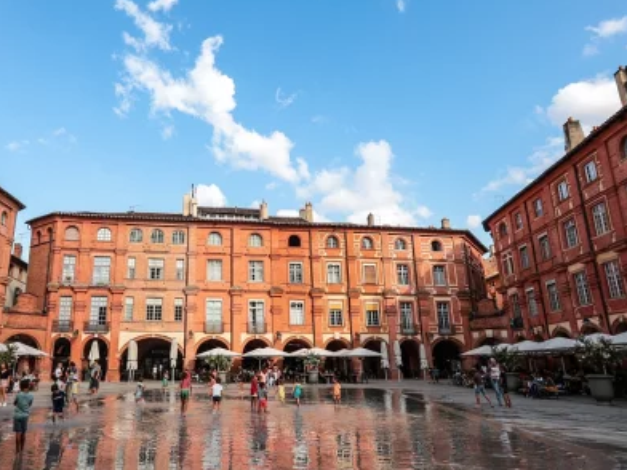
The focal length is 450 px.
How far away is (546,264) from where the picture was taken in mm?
29077

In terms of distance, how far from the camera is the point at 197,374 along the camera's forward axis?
31.6m

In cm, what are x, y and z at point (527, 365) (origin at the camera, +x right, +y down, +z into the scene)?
(1313, 821, 3054)

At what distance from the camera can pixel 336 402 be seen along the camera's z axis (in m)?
18.3

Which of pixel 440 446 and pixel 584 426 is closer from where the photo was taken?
pixel 440 446

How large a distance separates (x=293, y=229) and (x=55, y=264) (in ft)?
59.4

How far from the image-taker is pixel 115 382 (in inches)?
1145

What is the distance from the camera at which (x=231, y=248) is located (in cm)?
3448

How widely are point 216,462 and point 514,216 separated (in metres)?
30.0

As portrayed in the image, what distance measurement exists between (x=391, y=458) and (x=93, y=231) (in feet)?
99.5

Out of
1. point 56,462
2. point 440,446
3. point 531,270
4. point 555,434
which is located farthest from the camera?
point 531,270

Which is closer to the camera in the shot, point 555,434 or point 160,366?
point 555,434

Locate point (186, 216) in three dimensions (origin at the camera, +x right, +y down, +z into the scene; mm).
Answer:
(-10090, -1437, 34318)

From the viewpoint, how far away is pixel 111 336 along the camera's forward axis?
3025 centimetres

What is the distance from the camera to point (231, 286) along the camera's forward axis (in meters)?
33.6

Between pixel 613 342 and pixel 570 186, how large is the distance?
1104cm

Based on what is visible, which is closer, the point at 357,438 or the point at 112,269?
the point at 357,438

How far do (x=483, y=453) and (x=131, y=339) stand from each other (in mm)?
27127

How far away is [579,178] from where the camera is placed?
1040 inches

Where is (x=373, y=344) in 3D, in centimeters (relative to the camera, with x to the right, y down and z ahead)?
(444, 858, 3629)

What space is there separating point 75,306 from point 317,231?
1903 cm

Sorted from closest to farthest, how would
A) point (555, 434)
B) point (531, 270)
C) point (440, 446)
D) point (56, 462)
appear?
1. point (56, 462)
2. point (440, 446)
3. point (555, 434)
4. point (531, 270)

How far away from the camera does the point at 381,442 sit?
9754 millimetres
